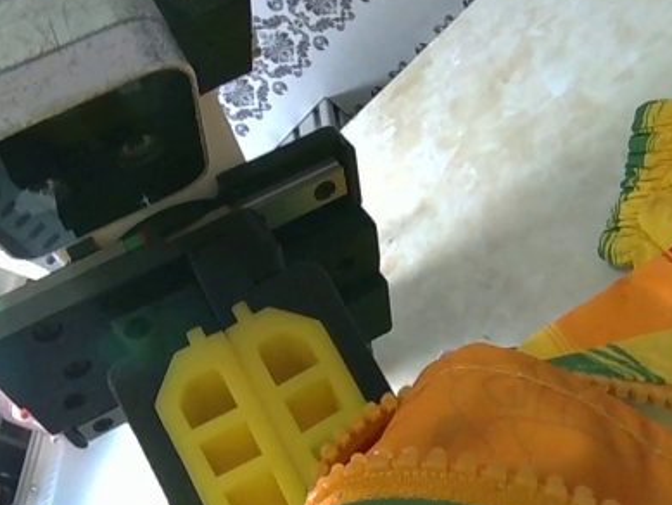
### Guess how far the surface at (403,422) is from the lens. (in cm) Answer in a sentence.
The surface at (403,422) has a depth from the camera of 9.0 cm.

### Guess how far the surface at (180,478) is from the lens. (in cm) Answer in a sentence.
The surface at (180,478) has a depth from the camera of 12.9 cm.

### Guess how far the surface at (220,57) is from the lens. (in cm) Answer in a sentence.
The surface at (220,57) has a depth from the camera of 12.3 cm.

### Guess how far the surface at (451,35) is from the lens. (in cm) Answer in a sentence.
The surface at (451,35) has a depth from the camera of 56.4 cm.

### Guess how far the surface at (577,208) is from the lens. (in cm) Answer in a sentence.
The surface at (577,208) has a depth from the camera of 36.4 cm.

### Guess how far the surface at (545,441) is from the lens. (in cm) Answer in a sentence.
The surface at (545,441) has a depth from the camera of 8.7 cm.

### Estimate the distance from the camera to the surface at (230,26). (in cm) Answer in a sentence.
Seen from the camera, the surface at (230,26) lies at a depth of 11.9 cm.

